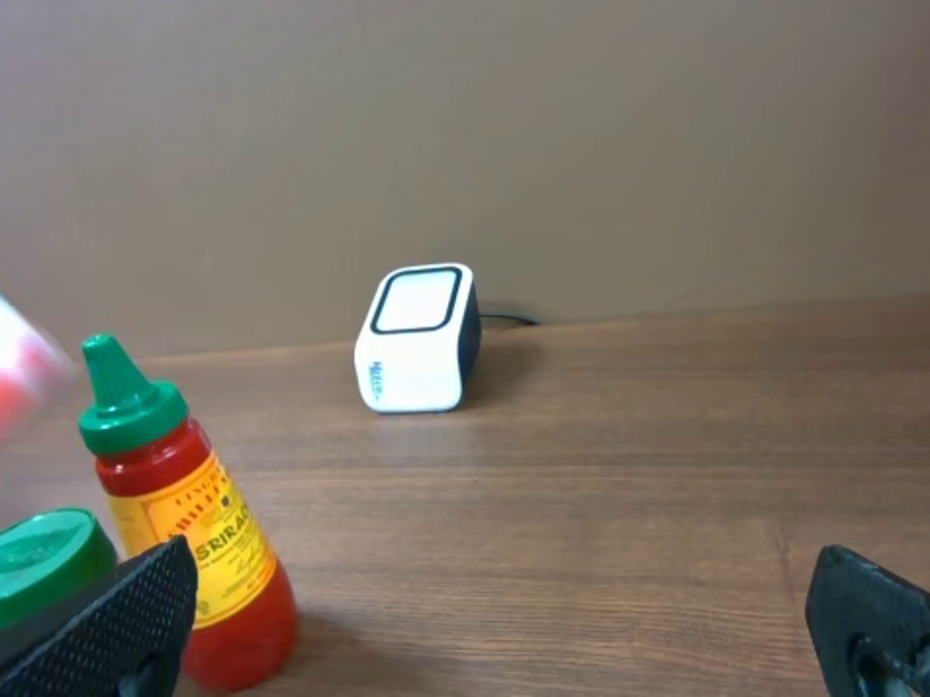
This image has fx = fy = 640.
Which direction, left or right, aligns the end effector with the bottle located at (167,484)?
Left
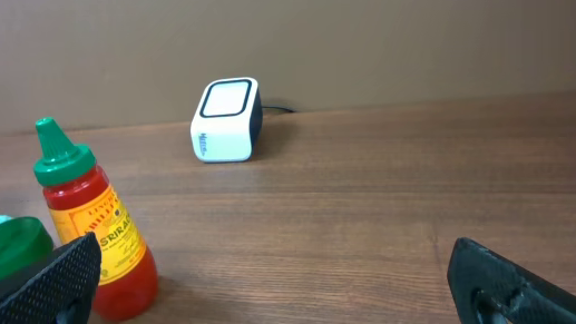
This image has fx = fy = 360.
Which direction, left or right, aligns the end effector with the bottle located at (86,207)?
Left
